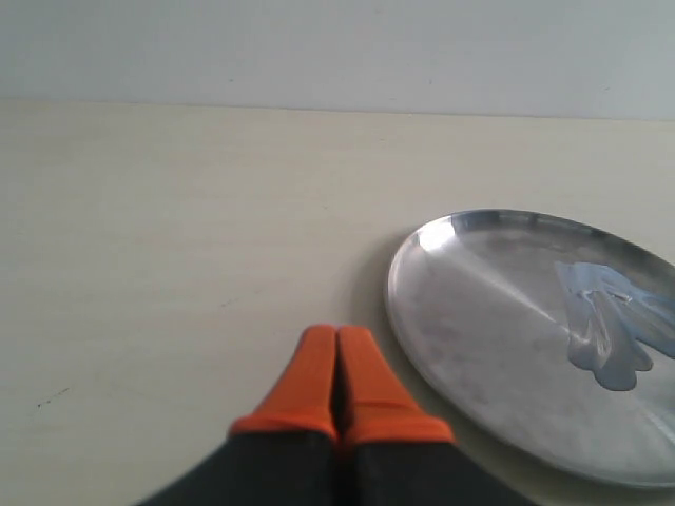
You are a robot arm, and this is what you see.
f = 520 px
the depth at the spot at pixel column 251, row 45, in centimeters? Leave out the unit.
61.1
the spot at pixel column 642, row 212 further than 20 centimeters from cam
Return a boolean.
true
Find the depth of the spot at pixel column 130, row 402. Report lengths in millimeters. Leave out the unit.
300
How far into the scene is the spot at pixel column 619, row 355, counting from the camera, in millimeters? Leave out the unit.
354
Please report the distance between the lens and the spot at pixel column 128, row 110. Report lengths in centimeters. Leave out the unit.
62.2
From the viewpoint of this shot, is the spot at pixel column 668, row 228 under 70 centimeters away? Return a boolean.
true
